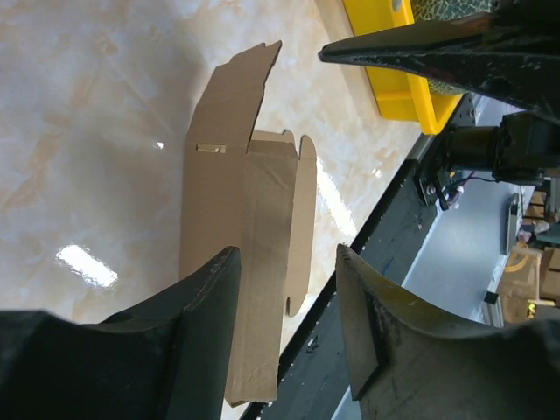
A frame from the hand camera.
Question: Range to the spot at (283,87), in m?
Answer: Approximately 0.268 metres.

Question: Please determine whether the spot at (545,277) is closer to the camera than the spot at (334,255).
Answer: No.

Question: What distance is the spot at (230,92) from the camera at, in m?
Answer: Approximately 0.181 metres.

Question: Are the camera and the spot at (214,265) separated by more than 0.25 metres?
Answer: No.

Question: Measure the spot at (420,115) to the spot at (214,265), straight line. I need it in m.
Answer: Approximately 0.278 metres.

